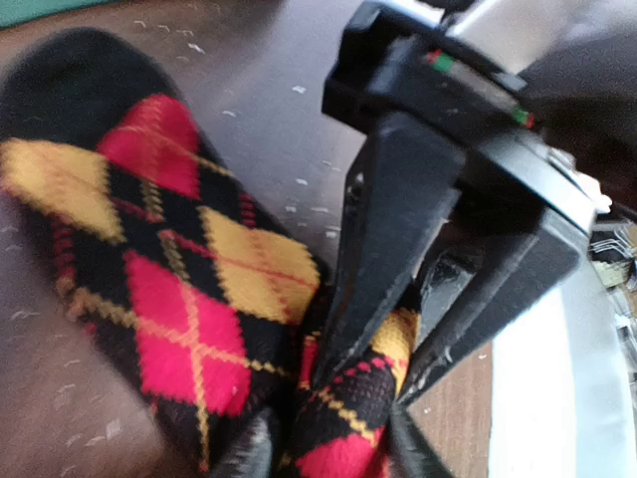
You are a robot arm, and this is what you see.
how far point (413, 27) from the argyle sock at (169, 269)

10.2 centimeters

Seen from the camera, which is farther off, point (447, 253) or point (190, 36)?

point (190, 36)

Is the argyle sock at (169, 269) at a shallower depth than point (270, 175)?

yes

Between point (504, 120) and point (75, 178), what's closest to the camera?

point (504, 120)

